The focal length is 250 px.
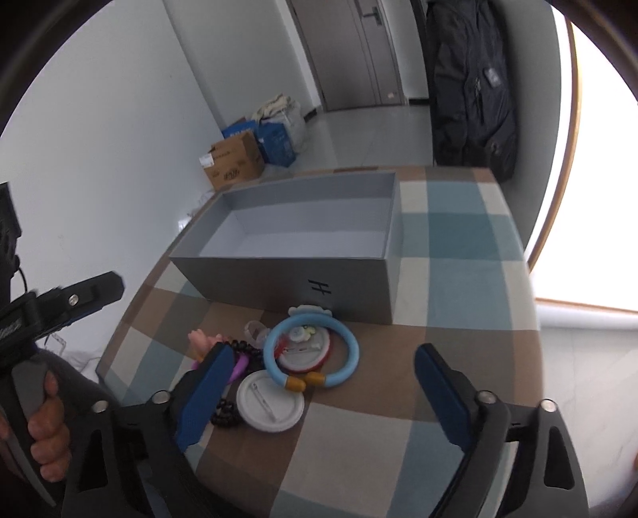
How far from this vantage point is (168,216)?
0.963 m

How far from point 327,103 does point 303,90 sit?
1.013 feet

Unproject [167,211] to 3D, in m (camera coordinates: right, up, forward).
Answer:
(-0.742, 0.311, 0.954)

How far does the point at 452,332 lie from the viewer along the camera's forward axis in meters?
0.144

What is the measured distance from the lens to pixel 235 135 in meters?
1.043

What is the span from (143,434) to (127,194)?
1.123 meters

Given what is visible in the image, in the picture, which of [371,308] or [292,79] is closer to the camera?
[371,308]

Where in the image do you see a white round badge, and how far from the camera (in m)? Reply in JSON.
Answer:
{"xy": [269, 407], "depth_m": 0.131}

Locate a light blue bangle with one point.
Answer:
(315, 351)

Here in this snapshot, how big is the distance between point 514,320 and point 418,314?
0.237 feet

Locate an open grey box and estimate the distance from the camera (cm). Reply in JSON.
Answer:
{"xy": [303, 239], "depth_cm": 24.3}

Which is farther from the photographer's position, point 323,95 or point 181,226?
point 323,95

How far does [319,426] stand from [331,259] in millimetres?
99

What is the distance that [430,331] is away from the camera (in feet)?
0.489

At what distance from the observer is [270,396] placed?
0.137 m

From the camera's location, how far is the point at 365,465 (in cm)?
10.7

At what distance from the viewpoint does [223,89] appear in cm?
107.6

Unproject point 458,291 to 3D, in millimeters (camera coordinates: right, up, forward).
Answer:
(96, -10, 161)

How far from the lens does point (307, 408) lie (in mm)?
138

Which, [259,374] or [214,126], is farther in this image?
[214,126]
